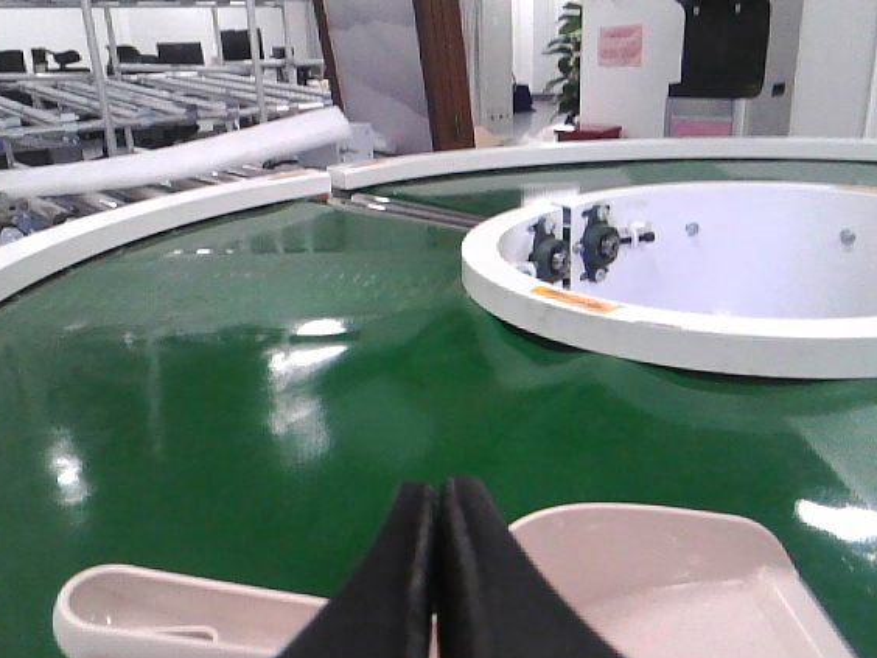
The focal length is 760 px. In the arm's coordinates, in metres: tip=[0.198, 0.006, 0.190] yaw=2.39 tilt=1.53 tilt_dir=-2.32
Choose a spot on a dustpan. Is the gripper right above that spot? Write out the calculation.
Dustpan: pixel (689, 609)
Going straight down, the gripper lands: below the image
Gap right in the image ≈ 0.110 m
Gap up in the image ≈ 0.166 m
Image right, in the arm's axes = (cos(yaw), sin(yaw)) = (cos(2.39), sin(2.39)) = (-0.731, 0.683)
Image up, in the arm's axes = (-sin(yaw), cos(yaw)) = (-0.683, -0.731)
Move = gap right × image right + gap up × image up = 0.110 × (-0.731, 0.683) + 0.166 × (-0.683, -0.731) = (-0.194, -0.046) m
Target = tip + move = (0.198, 0.006) + (-0.194, -0.046) = (0.004, -0.040) m
Distance to move = √((-0.194)² + (-0.046)²) = 0.199 m
Lined up (within 0.02 m)? 0.199 ≥ 0.02, so no
